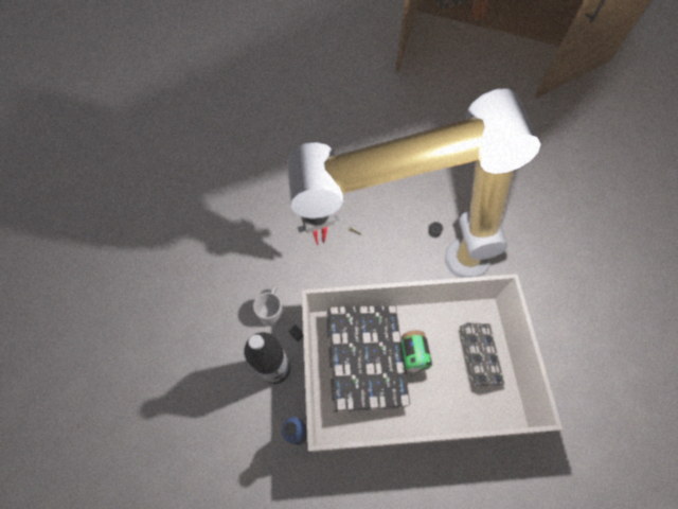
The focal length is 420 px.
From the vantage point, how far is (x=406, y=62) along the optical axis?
1787 millimetres

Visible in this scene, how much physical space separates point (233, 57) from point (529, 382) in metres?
1.69

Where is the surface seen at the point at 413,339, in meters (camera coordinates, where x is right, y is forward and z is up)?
(0.204, 1.134, -0.233)

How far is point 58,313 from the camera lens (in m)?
1.29

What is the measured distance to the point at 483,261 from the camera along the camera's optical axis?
132.4cm

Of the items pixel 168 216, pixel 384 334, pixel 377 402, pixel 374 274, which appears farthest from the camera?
pixel 168 216

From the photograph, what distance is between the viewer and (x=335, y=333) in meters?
1.16

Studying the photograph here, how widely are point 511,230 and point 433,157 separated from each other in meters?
0.74

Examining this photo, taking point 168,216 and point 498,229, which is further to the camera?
point 168,216

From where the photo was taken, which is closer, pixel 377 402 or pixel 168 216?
pixel 377 402

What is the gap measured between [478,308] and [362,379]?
439 mm

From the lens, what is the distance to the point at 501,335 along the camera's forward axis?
4.099ft

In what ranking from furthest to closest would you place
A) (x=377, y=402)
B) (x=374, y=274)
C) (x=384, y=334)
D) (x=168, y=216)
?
1. (x=168, y=216)
2. (x=374, y=274)
3. (x=384, y=334)
4. (x=377, y=402)

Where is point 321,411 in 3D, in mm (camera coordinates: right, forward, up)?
(-49, 1157, -438)

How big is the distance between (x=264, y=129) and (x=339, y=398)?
1056mm

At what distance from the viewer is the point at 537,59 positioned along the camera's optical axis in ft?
5.86

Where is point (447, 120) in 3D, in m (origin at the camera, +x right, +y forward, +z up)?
(0.428, 1.637, 0.528)

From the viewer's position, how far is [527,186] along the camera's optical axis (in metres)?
1.49

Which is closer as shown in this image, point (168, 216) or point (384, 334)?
point (384, 334)

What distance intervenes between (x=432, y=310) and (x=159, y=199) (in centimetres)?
101.9

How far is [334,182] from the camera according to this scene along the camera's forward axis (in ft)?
2.75

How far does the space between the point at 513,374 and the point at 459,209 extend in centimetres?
57.1

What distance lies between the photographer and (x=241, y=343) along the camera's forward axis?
1.25 meters
